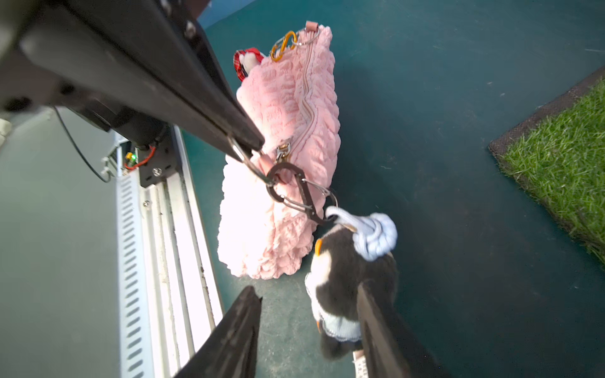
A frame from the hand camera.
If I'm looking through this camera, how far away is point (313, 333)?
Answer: Maybe 22.3 centimeters.
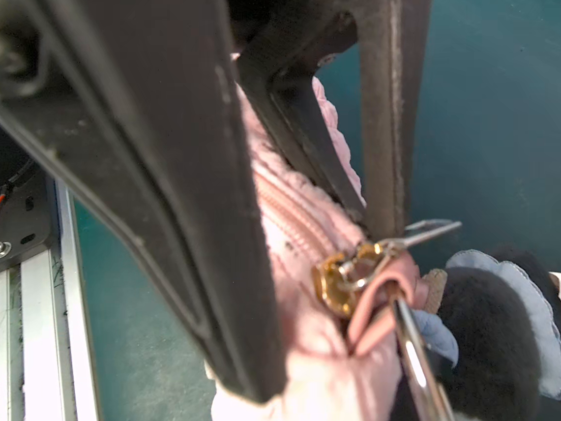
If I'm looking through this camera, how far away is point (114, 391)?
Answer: Maybe 25.9 centimeters.
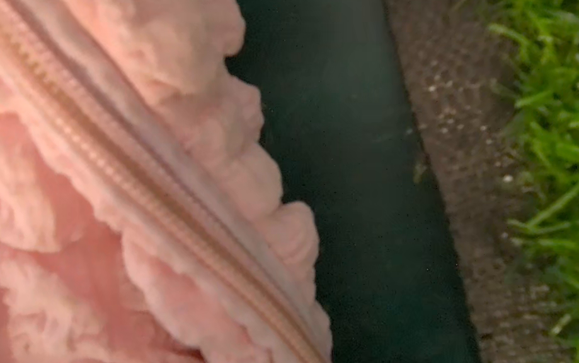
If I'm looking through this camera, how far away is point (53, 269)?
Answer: Maybe 7.7 centimeters.
